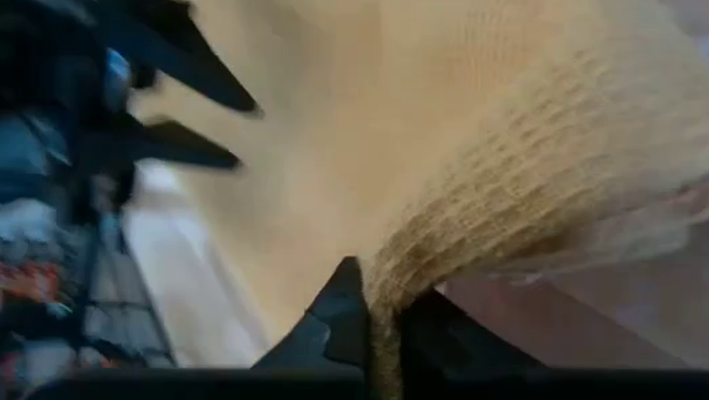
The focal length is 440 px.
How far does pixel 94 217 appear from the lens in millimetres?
254

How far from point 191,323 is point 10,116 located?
0.21 meters

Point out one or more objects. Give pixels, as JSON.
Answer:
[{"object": "cloth", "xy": [378, 311]}]

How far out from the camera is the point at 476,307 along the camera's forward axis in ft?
0.51

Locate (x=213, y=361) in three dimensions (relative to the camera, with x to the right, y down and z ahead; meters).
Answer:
(-0.104, 0.118, 0.315)

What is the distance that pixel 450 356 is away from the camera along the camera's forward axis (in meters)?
0.06

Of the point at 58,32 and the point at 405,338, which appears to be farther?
the point at 58,32

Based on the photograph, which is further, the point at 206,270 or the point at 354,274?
the point at 206,270

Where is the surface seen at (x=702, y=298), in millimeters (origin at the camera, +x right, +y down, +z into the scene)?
(83, 24, 108)

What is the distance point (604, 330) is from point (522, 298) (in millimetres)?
25

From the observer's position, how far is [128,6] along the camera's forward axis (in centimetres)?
19.4

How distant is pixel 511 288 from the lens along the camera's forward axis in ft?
0.48

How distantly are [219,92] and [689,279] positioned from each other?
18.8 centimetres

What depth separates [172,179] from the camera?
420 millimetres

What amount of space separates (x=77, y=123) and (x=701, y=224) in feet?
0.81

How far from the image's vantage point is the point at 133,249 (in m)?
0.52

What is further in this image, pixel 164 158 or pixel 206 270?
pixel 206 270

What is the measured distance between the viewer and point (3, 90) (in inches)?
7.36
